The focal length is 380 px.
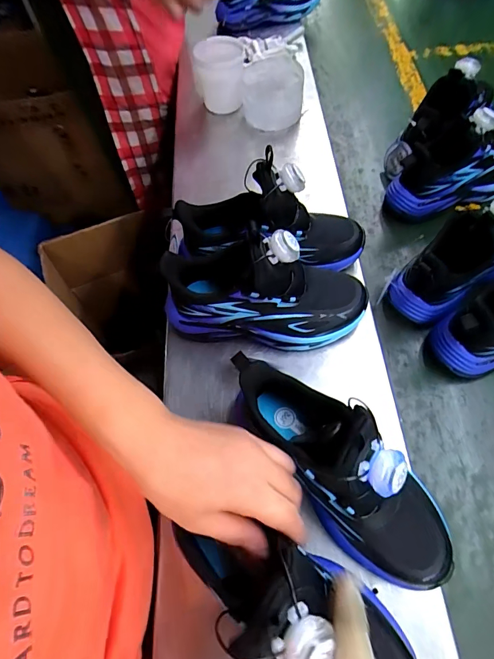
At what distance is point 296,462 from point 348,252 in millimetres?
258

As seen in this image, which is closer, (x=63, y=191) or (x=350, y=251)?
(x=350, y=251)

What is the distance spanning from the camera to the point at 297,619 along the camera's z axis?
0.210m

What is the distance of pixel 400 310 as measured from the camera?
441 millimetres

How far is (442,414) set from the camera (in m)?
0.400

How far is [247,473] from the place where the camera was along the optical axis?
0.235m

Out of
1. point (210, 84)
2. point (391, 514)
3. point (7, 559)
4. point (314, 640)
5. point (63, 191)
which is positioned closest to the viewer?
point (7, 559)

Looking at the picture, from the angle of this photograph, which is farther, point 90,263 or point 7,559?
point 90,263

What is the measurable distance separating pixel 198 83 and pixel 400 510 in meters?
0.655

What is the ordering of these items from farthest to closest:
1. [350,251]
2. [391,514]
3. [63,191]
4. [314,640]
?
[63,191], [350,251], [391,514], [314,640]

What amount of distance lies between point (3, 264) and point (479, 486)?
0.453 m

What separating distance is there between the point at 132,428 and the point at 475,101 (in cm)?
59.0

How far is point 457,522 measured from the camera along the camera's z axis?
0.350m

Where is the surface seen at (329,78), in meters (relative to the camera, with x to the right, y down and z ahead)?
(0.152, -0.461, 0.696)

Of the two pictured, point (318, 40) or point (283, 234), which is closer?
point (283, 234)

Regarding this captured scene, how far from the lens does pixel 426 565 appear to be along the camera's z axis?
0.924 ft

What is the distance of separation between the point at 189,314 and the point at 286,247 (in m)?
0.128

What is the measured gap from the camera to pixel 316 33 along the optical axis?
749 mm

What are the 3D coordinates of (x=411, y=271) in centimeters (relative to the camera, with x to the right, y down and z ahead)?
(18.3, -6.5, 42.3)

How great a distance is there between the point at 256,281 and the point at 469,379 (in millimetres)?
266

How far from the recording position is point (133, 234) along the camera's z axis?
898mm

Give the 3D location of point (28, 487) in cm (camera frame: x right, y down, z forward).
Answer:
(-10.5, 7.7, 18.3)

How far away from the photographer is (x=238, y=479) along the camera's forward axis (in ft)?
0.763
